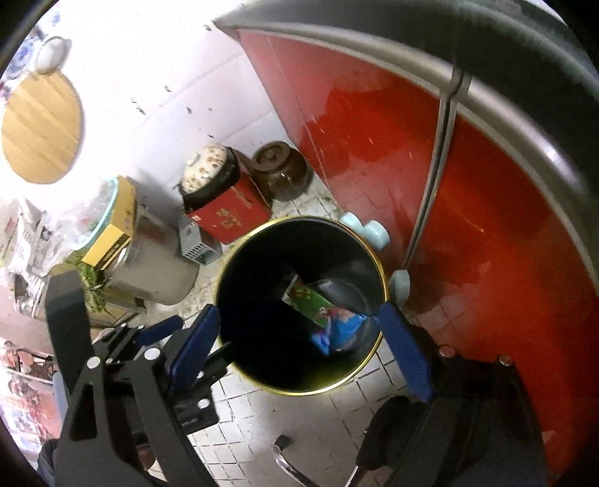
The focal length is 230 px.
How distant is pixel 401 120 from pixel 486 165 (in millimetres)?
88

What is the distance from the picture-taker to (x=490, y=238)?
0.130 meters

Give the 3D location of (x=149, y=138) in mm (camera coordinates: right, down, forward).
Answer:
(-578, -411, 671)

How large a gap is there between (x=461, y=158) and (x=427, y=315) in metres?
0.376

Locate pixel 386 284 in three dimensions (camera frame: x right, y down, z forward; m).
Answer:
(0.098, 0.043, 0.246)

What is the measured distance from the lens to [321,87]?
0.878 ft

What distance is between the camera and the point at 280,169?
80.7cm

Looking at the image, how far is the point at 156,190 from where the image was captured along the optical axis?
867 millimetres

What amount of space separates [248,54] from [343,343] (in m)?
0.844

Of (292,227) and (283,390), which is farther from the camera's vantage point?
(292,227)

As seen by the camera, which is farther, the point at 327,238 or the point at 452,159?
the point at 327,238

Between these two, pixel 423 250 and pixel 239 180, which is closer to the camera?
pixel 423 250

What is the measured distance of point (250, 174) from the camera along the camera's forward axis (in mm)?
846

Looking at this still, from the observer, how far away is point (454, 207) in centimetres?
16.2

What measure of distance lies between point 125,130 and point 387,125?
0.889 meters

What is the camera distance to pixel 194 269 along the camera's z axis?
947 millimetres

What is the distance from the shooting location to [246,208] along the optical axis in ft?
2.736
